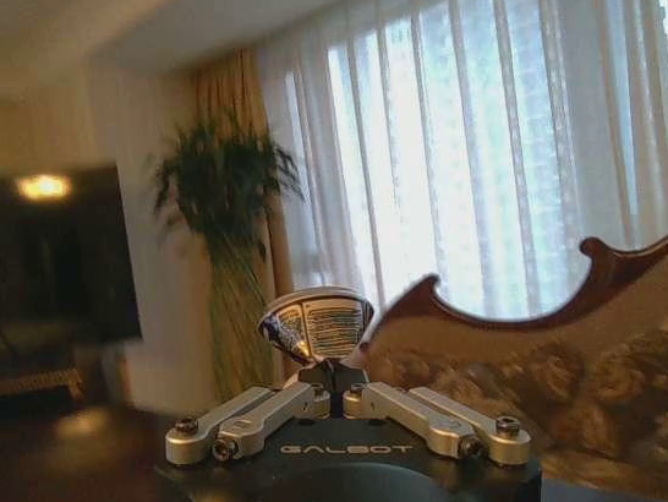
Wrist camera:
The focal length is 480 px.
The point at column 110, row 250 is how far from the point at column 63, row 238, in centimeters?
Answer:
I'd say 22.9 cm.
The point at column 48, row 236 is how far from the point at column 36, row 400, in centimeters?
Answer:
I'd say 79.3 cm.
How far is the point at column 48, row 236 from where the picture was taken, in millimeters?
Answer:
Maybe 2265 mm.
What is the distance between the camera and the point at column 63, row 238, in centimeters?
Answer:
The depth is 228.8 cm.
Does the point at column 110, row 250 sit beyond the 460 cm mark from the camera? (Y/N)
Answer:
N
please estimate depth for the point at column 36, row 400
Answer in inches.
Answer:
85.5 in, roughly.
